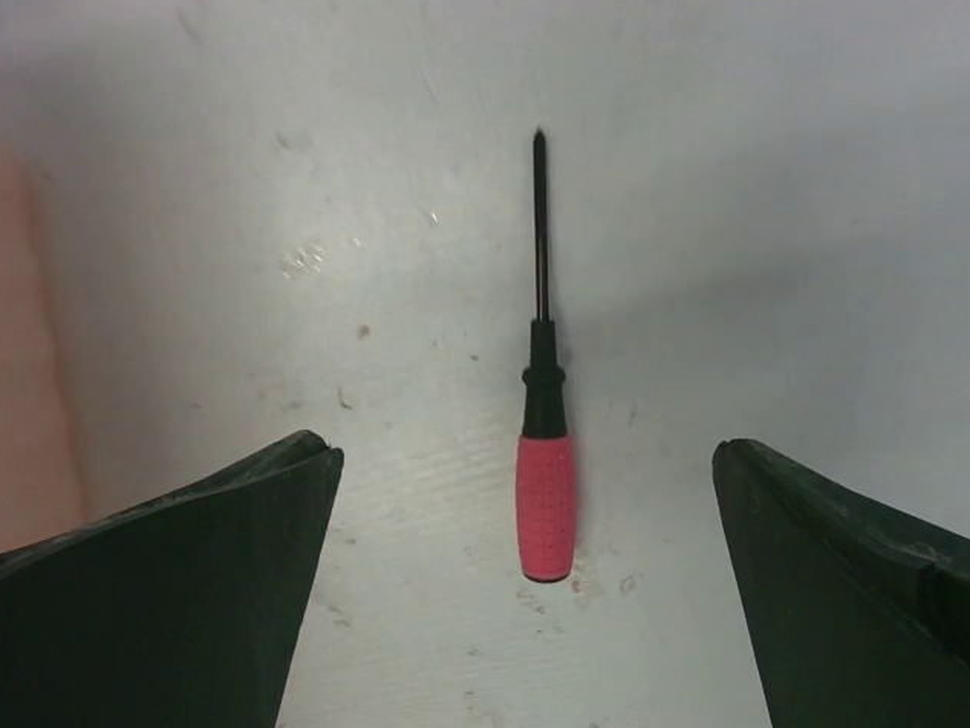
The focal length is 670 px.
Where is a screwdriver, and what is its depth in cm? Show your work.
Pixel: (546, 467)
Edges: (546, 153), (546, 581)
Size in pixels = 581 - 153 = 428 px
Real size ≈ 15.2 cm
Distance from the camera = focal length · real size / size in pixels = 670 · 15.2 / 428 = 23.8 cm
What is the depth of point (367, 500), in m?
0.261
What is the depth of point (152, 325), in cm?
25.1
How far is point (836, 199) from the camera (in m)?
0.226
